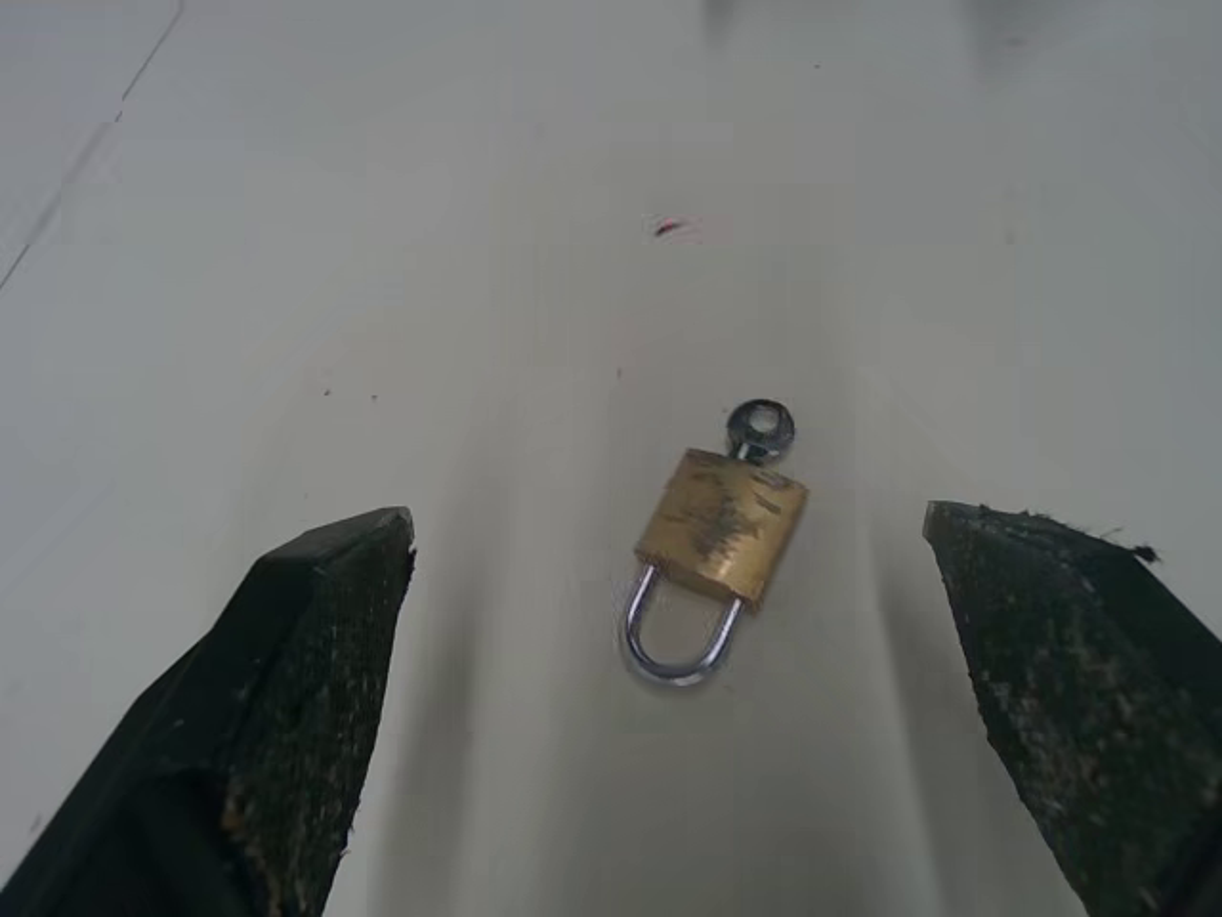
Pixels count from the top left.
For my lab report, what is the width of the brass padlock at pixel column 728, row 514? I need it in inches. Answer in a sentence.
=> The brass padlock at pixel column 728, row 514 is roughly 0.9 in across.
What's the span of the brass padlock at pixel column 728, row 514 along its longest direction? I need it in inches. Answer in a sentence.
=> Along its longest axis, the brass padlock at pixel column 728, row 514 measures 2.2 in.
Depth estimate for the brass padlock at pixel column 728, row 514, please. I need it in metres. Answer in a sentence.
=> The camera is separated from the brass padlock at pixel column 728, row 514 by 0.128 m.
